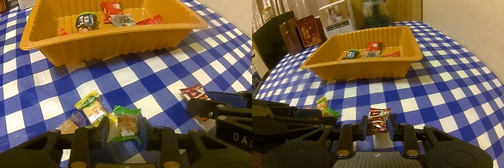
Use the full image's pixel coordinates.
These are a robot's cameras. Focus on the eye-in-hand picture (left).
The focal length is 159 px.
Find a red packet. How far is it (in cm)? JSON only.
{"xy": [111, 9], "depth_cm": 29.7}
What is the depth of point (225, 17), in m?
0.400
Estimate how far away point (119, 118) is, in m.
0.163
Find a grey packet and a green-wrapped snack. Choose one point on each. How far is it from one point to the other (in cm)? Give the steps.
Grey packet: at (123, 20), depth ≈ 27.0 cm
Green-wrapped snack: at (126, 127), depth ≈ 15.8 cm
Offset in the image plane ≈ 15.6 cm
Depth offset = 27.0 - 15.8 = 11.2 cm
Total distance = sqrt(offset in the image plane^2 + depth offset^2) = sqrt(15.6^2 + 11.2^2) = 19.2 cm
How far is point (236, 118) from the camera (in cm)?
9.5
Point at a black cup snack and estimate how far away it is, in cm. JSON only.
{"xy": [87, 23], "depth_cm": 26.8}
